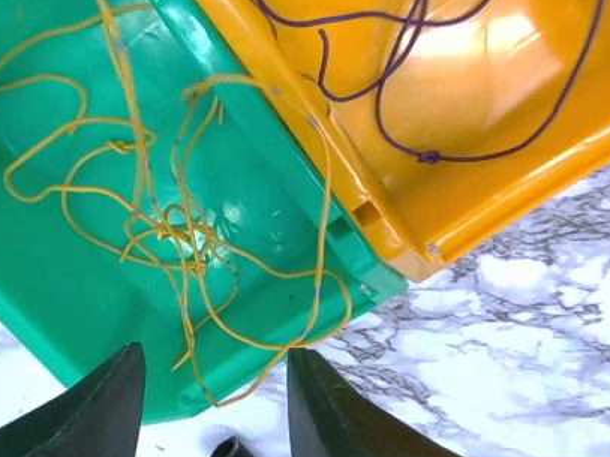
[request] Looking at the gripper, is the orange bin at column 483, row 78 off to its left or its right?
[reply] Right
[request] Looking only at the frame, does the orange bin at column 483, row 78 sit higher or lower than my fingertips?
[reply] Higher
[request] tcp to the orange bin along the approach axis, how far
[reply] 0.131 m
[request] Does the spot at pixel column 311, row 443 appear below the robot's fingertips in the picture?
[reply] Yes
